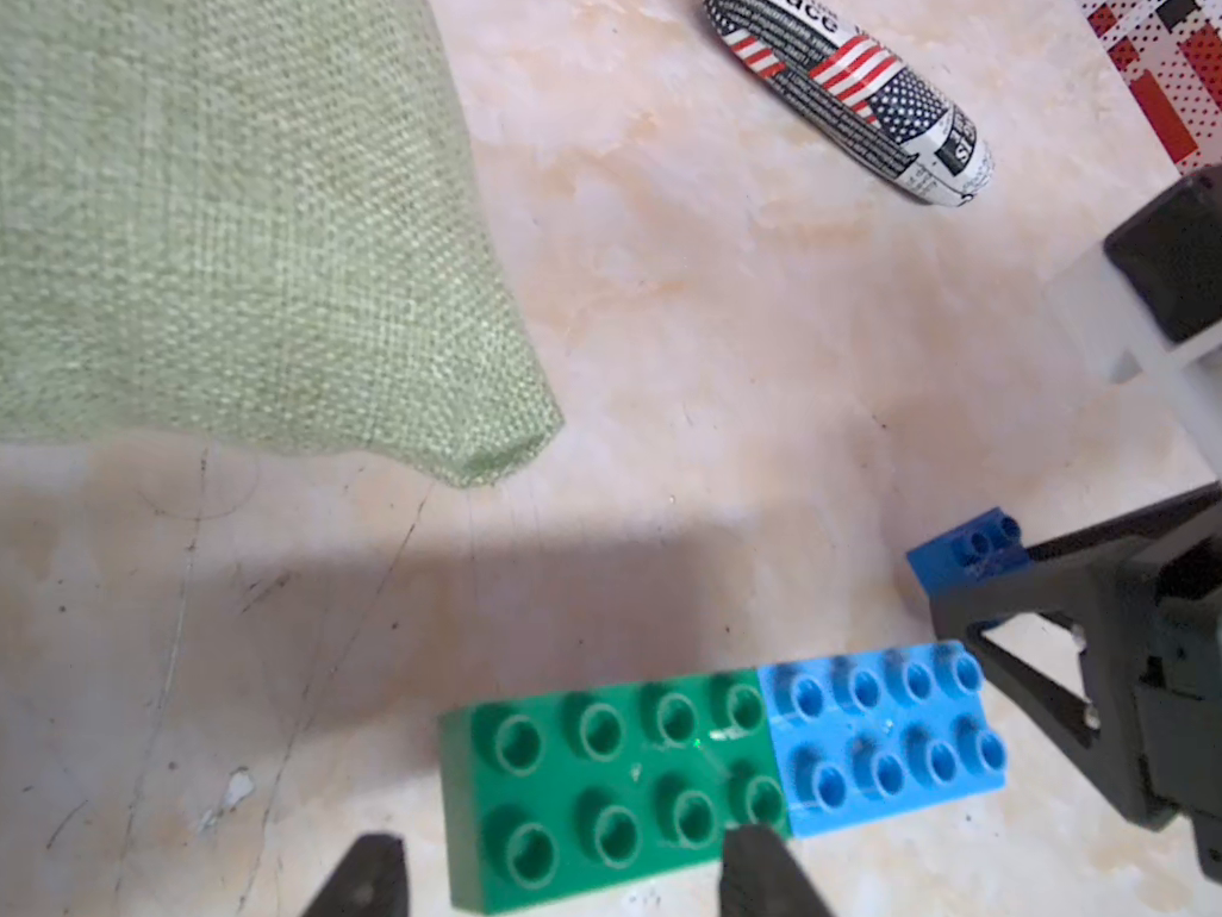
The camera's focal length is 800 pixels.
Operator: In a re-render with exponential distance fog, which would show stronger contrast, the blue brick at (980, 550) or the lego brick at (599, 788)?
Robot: the lego brick
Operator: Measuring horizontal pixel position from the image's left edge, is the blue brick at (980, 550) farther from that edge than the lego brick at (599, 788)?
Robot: yes
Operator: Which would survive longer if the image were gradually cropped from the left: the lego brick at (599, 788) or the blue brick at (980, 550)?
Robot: the blue brick
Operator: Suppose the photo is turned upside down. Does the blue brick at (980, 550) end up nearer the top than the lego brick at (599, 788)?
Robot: no
